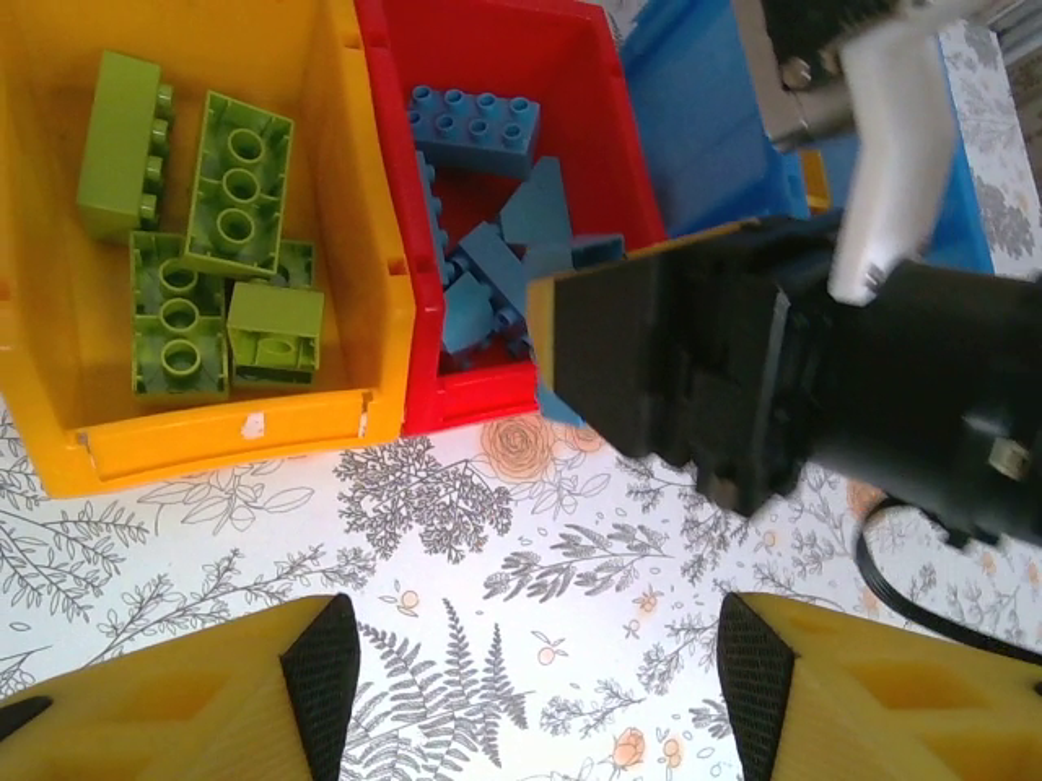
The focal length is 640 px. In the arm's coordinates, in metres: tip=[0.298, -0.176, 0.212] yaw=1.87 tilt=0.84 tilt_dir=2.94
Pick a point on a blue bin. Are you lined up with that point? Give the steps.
Blue bin: at (718, 171)
Where the gripper would land if lowered straight down: (317, 584)
Offset right in the picture: about 0.168 m
Offset up in the picture: about 0.194 m
Picture right, in the arm's axes = (cos(yaw), sin(yaw)) = (cos(1.87), sin(1.87)) = (-0.295, 0.956)
Picture up, in the arm's axes = (-sin(yaw), cos(yaw)) = (-0.956, -0.295)
Move = offset right * picture right + offset up * picture up = 0.168 * (-0.295, 0.956) + 0.194 * (-0.956, -0.295) = (-0.235, 0.103) m
Goal = tip + move = (0.298, -0.176) + (-0.235, 0.103) = (0.063, -0.073) m
Distance to move = sqrt((-0.235)^2 + 0.103^2) = 0.257 m
Lined up (within 0.02 m)? 0.257 >= 0.02, so no
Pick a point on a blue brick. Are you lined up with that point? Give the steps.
Blue brick: at (482, 134)
Where the gripper would land if lowered straight down: (317, 584)
Offset right in the picture: about 0.052 m
Offset up in the picture: about 0.198 m
Picture right, in the arm's axes = (cos(yaw), sin(yaw)) = (cos(1.87), sin(1.87)) = (-0.295, 0.956)
Picture up, in the arm's axes = (-sin(yaw), cos(yaw)) = (-0.956, -0.295)
Move = offset right * picture right + offset up * picture up = 0.052 * (-0.295, 0.956) + 0.198 * (-0.956, -0.295) = (-0.205, -0.009) m
Goal = tip + move = (0.298, -0.176) + (-0.205, -0.009) = (0.093, -0.185) m
Distance to move = sqrt((-0.205)^2 + (-0.009)^2) = 0.205 m
Lined up (within 0.02 m)? 0.205 >= 0.02, so no
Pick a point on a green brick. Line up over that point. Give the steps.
Green brick: at (132, 114)
Where the gripper would land if lowered straight down: (317, 584)
Offset right in the picture: about -0.085 m
Offset up in the picture: about 0.170 m
Picture right, in the arm's axes = (cos(yaw), sin(yaw)) = (cos(1.87), sin(1.87)) = (-0.295, 0.956)
Picture up, in the arm's axes = (-sin(yaw), cos(yaw)) = (-0.956, -0.295)
Move = offset right * picture right + offset up * picture up = -0.085 * (-0.295, 0.956) + 0.170 * (-0.956, -0.295) = (-0.137, -0.131) m
Goal = tip + move = (0.298, -0.176) + (-0.137, -0.131) = (0.161, -0.307) m
Distance to move = sqrt((-0.137)^2 + (-0.131)^2) = 0.190 m
Lined up before the move (within 0.02 m)? 0.190 >= 0.02, so no
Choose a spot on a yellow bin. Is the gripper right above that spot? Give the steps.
Yellow bin: at (287, 57)
Where the gripper would land if lowered straight down: (317, 584)
Offset right in the picture: about -0.034 m
Offset up in the picture: about 0.211 m
Picture right, in the arm's axes = (cos(yaw), sin(yaw)) = (cos(1.87), sin(1.87)) = (-0.295, 0.956)
Picture up, in the arm's axes = (-sin(yaw), cos(yaw)) = (-0.956, -0.295)
Move = offset right * picture right + offset up * picture up = -0.034 * (-0.295, 0.956) + 0.211 * (-0.956, -0.295) = (-0.192, -0.095) m
Goal = tip + move = (0.298, -0.176) + (-0.192, -0.095) = (0.106, -0.271) m
Distance to move = sqrt((-0.192)^2 + (-0.095)^2) = 0.214 m
Lined up (within 0.02 m)? 0.214 >= 0.02, so no
